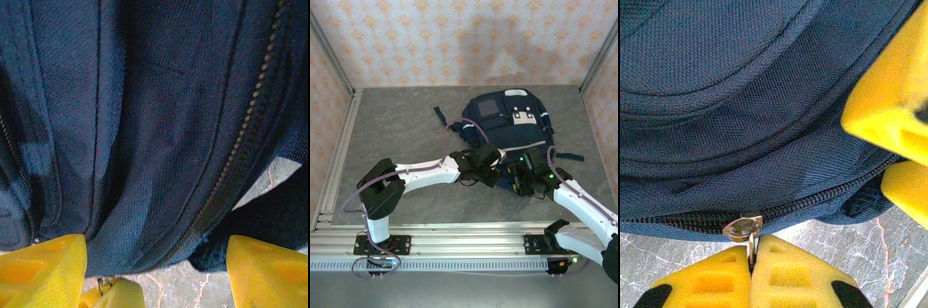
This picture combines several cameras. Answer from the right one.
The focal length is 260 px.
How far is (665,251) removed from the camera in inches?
5.93

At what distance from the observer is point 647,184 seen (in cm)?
8.6

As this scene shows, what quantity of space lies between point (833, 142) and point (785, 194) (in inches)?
1.02

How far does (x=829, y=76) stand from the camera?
0.10 meters

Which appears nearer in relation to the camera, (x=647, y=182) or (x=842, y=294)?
(x=842, y=294)

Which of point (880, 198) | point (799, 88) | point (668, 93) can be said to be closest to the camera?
point (668, 93)

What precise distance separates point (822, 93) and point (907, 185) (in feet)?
0.19

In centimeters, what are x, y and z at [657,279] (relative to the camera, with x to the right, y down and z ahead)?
(-6.9, 7.4, 14.8)

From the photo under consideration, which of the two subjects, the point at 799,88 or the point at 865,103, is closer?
the point at 865,103

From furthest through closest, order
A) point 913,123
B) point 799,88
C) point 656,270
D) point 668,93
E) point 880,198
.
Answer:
point 656,270 > point 880,198 > point 799,88 > point 668,93 > point 913,123

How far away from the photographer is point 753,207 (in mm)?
95

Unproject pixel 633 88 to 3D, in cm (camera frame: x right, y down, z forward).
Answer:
(-4.0, -1.9, 7.1)

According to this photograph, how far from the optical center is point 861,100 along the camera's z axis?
0.07m

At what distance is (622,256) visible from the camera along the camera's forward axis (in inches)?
5.58

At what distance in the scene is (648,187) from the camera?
8.6cm

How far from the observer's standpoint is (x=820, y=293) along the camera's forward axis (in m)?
0.06

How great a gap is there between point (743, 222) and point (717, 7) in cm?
7.0

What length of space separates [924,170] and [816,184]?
2.04 inches

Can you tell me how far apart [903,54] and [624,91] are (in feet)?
0.24

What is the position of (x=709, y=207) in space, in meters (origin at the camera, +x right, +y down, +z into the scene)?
(-0.023, 0.019, 0.091)

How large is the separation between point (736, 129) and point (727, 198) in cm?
2.4

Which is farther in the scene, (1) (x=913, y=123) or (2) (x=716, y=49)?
(2) (x=716, y=49)

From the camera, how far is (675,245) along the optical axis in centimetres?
15.3
